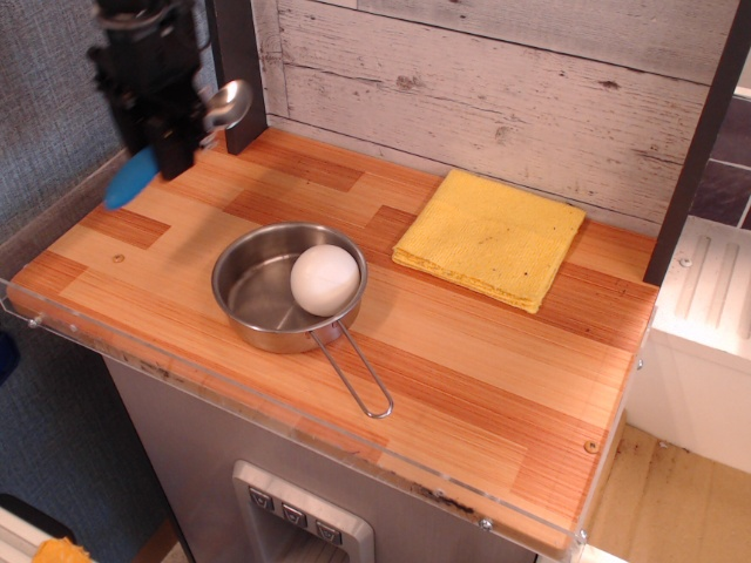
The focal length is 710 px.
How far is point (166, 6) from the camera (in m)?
0.42
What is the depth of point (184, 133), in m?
0.44
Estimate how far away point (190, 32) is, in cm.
43.4
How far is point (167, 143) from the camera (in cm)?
44.6
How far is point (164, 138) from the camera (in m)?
0.44
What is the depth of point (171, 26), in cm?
42.0
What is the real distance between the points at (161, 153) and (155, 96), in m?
0.04
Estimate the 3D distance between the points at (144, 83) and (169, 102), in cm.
1.8
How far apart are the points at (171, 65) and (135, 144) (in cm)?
7.1
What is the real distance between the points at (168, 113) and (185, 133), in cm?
1.6
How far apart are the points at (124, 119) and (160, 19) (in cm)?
8.3
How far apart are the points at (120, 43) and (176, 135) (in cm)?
6.2
